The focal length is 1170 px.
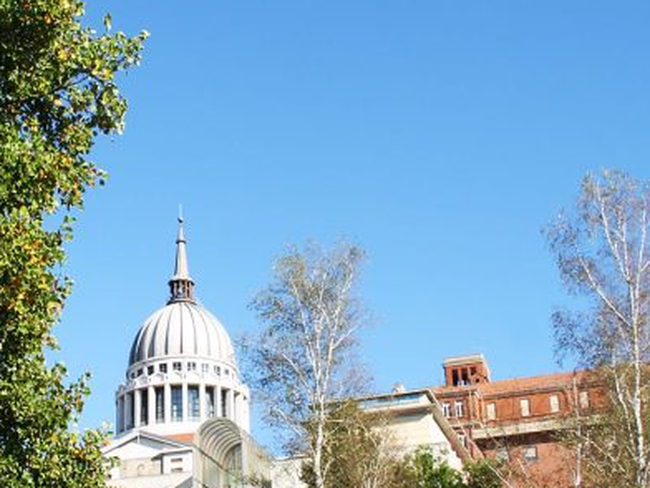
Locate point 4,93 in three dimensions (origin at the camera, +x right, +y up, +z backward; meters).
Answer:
(-5.43, 2.54, -19.32)

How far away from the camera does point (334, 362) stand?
29713mm

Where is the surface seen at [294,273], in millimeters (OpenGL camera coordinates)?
(-818, -745, -30000)

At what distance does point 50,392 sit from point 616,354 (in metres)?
14.1

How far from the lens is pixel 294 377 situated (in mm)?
29561

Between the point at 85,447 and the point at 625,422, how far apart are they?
13340 mm

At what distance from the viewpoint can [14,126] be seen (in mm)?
18956

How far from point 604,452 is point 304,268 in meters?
8.46

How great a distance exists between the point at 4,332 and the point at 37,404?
124cm

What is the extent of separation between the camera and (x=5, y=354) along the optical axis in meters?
18.2

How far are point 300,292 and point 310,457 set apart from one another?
4.13 meters

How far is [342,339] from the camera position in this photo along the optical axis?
97.7ft

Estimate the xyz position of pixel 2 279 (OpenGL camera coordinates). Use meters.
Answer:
(-4.94, -0.55, -17.49)

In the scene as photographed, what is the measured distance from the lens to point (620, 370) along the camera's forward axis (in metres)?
27.0

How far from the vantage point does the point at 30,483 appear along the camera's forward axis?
57.5ft

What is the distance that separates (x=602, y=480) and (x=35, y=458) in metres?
14.1

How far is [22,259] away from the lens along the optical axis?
1744 cm

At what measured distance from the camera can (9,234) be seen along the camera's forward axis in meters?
17.4
